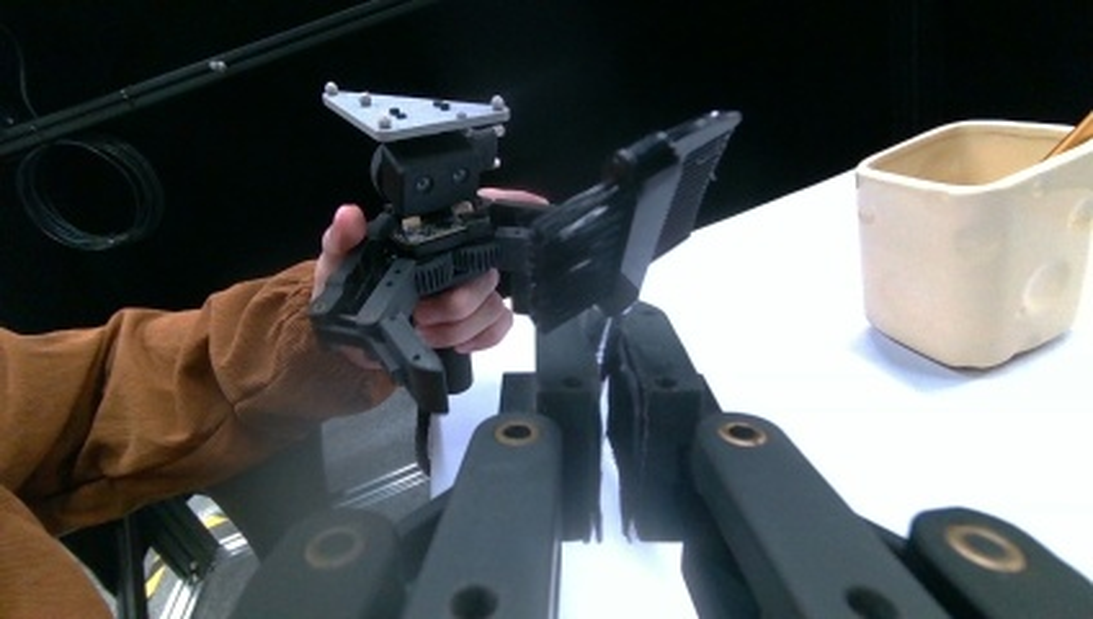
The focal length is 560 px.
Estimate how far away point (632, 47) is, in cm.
88.8
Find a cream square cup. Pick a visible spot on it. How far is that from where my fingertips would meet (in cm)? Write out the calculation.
Where the fingertips would meet: pixel (589, 341), depth ~ 11.2 cm
Cream square cup: pixel (973, 207), depth ~ 25.6 cm
Ahead = object depth - fingertip depth = 25.6 - 11.2 = 14.4 cm
Right of the fingertips ~ 18.8 cm
Down from the fingertips ~ -5.3 cm
Distance = sqrt(ahead**2 + right**2 + down**2) = sqrt(14.4**2 + 18.8**2 + (-5.3)**2) = 24.3 cm
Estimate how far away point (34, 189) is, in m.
0.988
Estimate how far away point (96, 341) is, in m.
0.388
